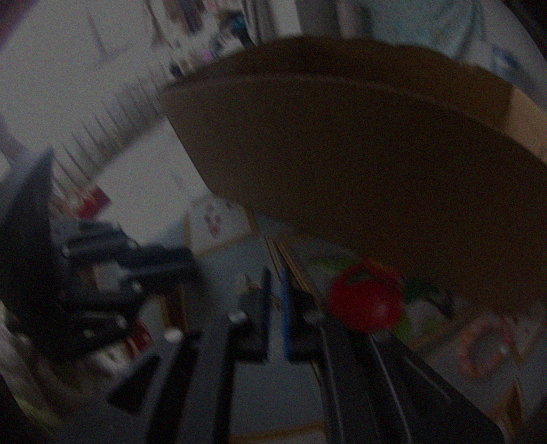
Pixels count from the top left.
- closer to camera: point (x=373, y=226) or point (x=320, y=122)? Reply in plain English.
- That's point (x=320, y=122).
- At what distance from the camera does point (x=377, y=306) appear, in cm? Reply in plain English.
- 11.5 cm.
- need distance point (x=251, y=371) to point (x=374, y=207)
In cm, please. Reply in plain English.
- About 11.7 cm apart.
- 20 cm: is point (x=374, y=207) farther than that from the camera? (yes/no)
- no
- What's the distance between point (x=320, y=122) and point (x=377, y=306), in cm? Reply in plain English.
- Around 11.0 cm.
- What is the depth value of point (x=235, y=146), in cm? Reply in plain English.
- It's 11.4 cm away.
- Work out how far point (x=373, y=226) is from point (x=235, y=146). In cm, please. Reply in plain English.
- About 8.9 cm.
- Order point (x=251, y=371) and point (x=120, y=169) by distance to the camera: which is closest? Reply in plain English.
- Point (x=251, y=371) is closer to the camera.
